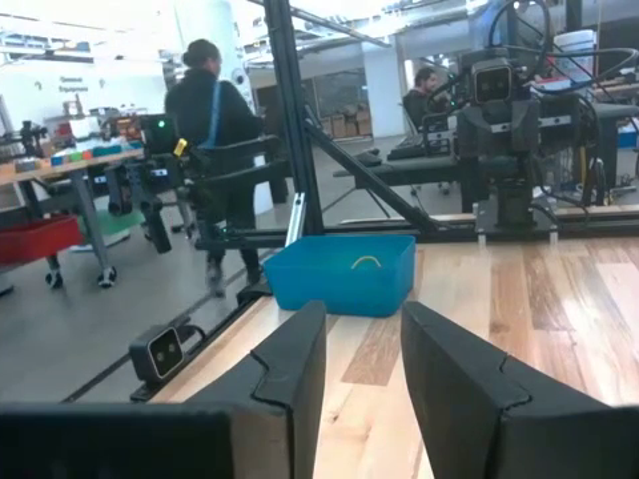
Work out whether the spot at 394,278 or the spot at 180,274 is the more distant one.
The spot at 180,274
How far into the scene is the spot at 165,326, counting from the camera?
Approximately 1.6 ft
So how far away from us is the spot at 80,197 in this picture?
Approximately 10.8 ft
